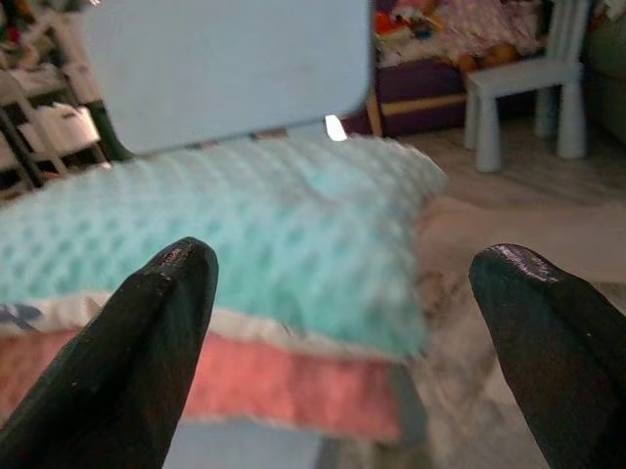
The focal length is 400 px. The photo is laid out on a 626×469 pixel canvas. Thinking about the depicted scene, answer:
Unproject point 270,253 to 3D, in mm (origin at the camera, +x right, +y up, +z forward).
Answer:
(-24, -12, 216)

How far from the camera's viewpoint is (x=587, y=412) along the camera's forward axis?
0.065 metres

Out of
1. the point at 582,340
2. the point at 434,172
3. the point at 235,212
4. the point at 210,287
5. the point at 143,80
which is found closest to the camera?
the point at 582,340

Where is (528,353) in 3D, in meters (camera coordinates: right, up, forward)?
(0.043, -0.024, 0.080)

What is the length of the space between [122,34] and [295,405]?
1.561 feet

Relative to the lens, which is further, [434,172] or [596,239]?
[596,239]

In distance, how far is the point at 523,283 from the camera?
0.080m

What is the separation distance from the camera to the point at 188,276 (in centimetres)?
8.1

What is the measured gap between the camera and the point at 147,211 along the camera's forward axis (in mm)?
272

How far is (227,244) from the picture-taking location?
8.99 inches

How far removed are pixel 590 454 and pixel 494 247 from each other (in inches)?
1.86

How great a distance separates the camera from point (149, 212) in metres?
0.270

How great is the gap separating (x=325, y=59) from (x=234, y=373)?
1.046ft

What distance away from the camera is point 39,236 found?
283 mm

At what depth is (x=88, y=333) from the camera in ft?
0.209

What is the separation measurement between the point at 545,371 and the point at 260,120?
42.6cm

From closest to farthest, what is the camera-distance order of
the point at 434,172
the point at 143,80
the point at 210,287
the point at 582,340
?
the point at 582,340
the point at 210,287
the point at 434,172
the point at 143,80

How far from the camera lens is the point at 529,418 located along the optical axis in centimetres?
8.3

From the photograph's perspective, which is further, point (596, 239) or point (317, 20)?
point (596, 239)

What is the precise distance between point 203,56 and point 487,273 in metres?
0.446

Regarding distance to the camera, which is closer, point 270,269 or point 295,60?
point 270,269

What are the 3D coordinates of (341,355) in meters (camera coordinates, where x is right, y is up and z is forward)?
(0.014, -0.062, 0.202)

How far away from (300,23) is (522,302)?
39.9 centimetres
